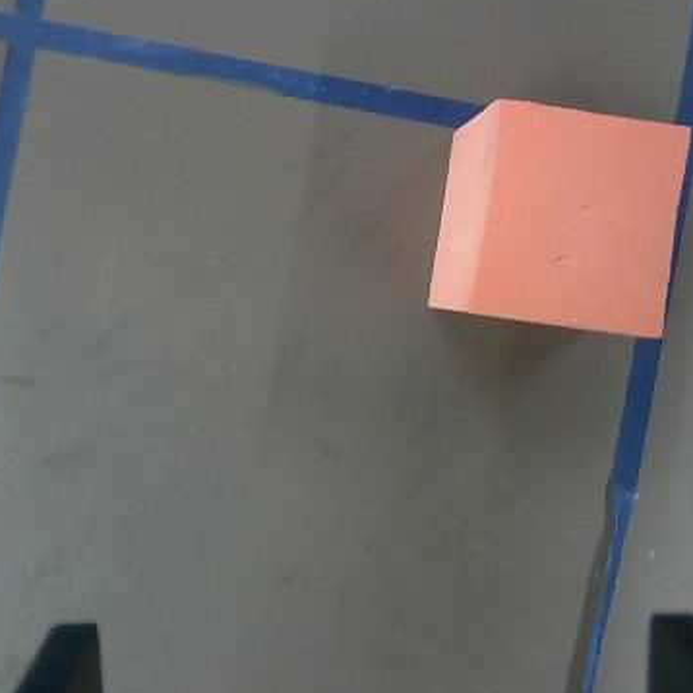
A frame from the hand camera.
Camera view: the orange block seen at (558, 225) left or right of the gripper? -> right
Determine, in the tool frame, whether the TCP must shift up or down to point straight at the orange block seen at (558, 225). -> up
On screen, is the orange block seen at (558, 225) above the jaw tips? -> yes
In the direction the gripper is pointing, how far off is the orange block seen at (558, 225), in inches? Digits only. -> 4.2
